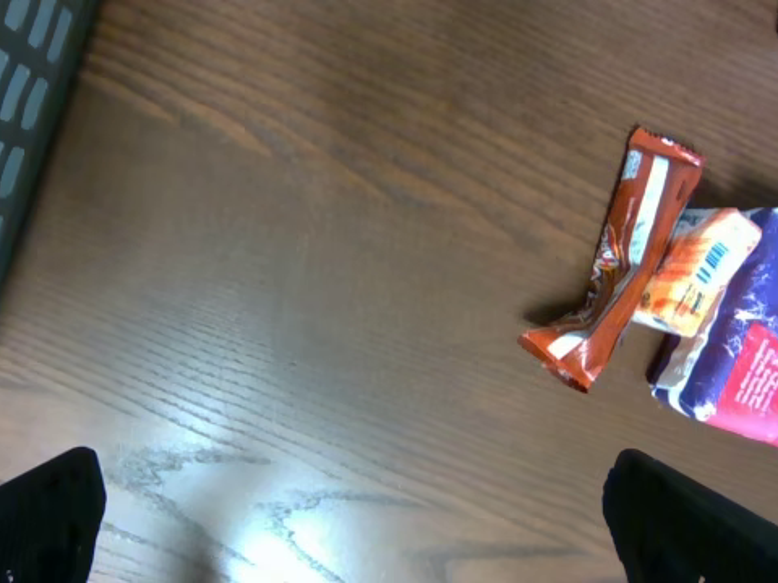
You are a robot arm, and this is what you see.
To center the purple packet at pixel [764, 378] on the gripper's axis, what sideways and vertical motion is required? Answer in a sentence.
It's 9.3 in to the right and 4.1 in down in the gripper's frame.

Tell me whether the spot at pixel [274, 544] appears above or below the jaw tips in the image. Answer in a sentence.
The spot at pixel [274, 544] appears below the jaw tips in the image.

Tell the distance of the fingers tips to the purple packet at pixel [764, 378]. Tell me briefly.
I estimate 12.3 in.

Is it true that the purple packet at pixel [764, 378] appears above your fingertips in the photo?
Yes.

